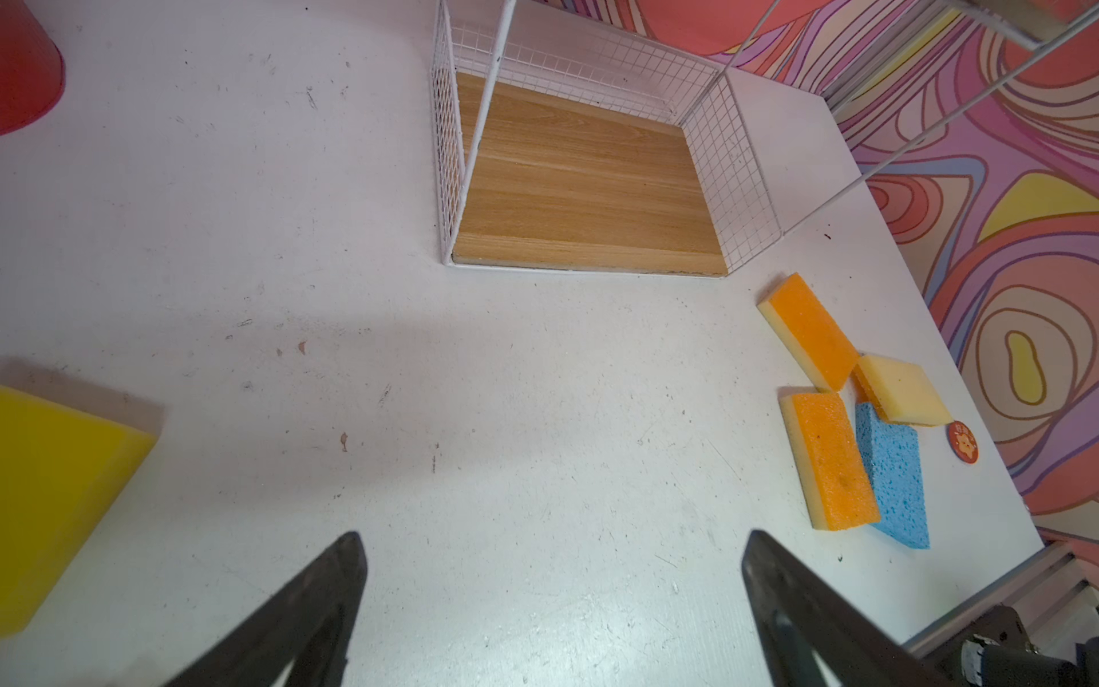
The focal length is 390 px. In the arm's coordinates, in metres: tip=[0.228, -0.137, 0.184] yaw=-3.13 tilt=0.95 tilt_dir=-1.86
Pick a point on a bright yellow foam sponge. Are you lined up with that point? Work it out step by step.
Bright yellow foam sponge: pixel (837, 490)
Where the gripper would land, going straight down: (442, 538)
Error right in the image ≈ 0.351 m
Error up in the image ≈ 0.032 m
Image right, in the arm's axes = (cos(yaw), sin(yaw)) = (cos(-3.13), sin(-3.13)) = (-1.000, -0.012)
Image up, in the arm's axes = (-sin(yaw), cos(yaw)) = (0.012, -1.000)
Move = error right × image right + error up × image up = 0.351 × (-1.000, -0.012) + 0.032 × (0.012, -1.000) = (-0.351, -0.036) m
New position = tip + move = (0.228, -0.137) + (-0.351, -0.036) = (-0.123, -0.173) m
Length of the move = √((-0.351)² + (-0.036)²) = 0.353 m
Lined up (within 0.02 m)? 0.353 ≥ 0.02, so no
